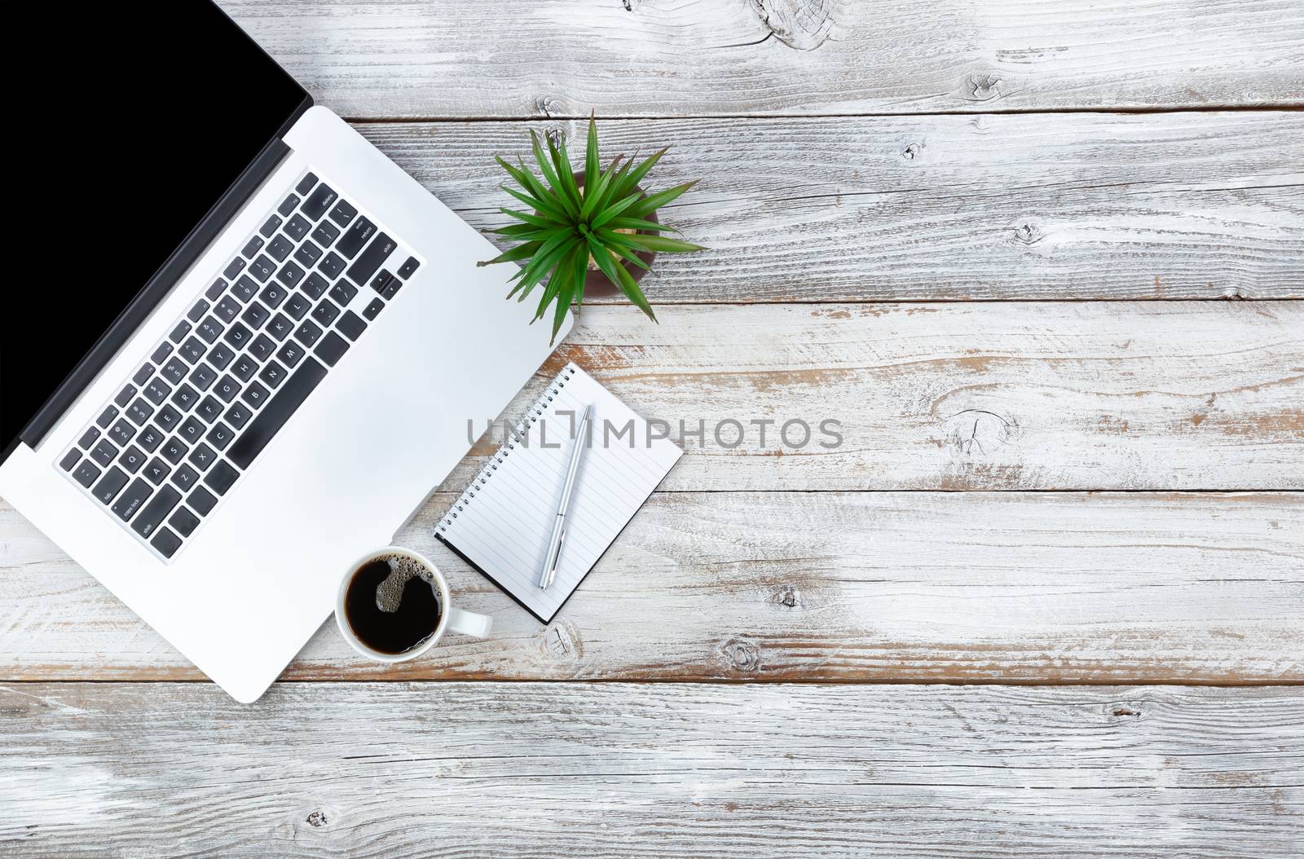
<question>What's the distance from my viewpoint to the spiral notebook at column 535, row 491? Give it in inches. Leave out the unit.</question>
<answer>30.2</answer>
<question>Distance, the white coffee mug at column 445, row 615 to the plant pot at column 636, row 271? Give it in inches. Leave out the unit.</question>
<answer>10.9</answer>
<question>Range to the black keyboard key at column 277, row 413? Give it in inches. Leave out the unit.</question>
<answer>28.1</answer>
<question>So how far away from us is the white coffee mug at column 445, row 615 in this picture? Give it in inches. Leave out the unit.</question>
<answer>27.7</answer>
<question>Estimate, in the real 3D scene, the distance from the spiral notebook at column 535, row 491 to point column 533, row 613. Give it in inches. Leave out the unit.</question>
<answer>3.5</answer>
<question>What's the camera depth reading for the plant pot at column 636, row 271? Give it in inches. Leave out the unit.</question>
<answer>29.8</answer>
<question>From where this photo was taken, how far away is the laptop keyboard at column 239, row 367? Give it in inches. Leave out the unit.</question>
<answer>28.1</answer>
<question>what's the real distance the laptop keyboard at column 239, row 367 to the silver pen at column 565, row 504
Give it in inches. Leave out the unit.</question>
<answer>9.6</answer>
